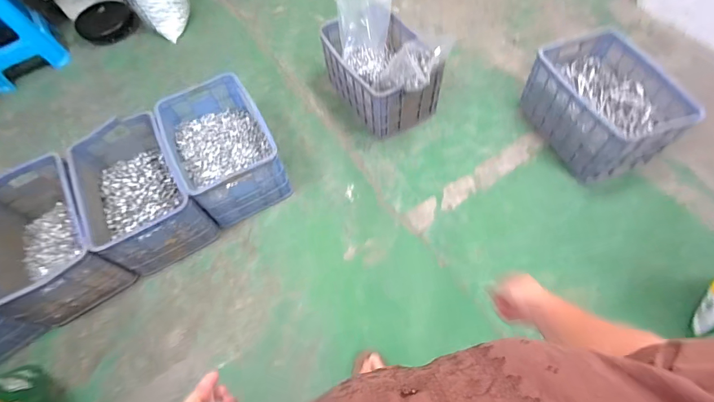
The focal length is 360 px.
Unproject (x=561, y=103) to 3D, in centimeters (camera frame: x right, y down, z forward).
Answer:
(81.2, -38.9, 143.3)

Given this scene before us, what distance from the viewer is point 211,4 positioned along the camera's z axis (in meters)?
2.23

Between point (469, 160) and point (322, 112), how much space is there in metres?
0.73

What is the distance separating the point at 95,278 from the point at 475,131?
65.41 inches

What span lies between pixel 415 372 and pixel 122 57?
7.883 ft

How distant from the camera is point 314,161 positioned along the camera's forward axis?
1.63m

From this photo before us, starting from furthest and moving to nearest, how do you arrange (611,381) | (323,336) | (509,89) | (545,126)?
(509,89), (545,126), (323,336), (611,381)

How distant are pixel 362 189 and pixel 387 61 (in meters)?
0.60

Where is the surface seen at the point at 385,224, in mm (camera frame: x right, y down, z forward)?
(116, 95, 1471)

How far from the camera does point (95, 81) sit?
1969 mm

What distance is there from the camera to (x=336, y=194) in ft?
5.08

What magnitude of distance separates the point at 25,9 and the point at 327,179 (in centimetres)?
198.0

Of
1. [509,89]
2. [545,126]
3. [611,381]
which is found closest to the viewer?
[611,381]

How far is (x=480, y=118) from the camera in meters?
1.69

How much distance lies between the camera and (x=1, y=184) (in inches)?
56.76

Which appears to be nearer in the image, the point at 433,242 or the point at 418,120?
the point at 433,242

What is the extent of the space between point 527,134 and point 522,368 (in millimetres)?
1593

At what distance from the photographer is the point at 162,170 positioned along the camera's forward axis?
149.6 centimetres

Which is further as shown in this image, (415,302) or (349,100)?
(349,100)

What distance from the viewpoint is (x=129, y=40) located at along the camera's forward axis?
2.08 meters

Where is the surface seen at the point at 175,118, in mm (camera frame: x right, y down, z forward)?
(-788, -355, 1563)

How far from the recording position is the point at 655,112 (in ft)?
4.57

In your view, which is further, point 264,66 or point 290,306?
point 264,66
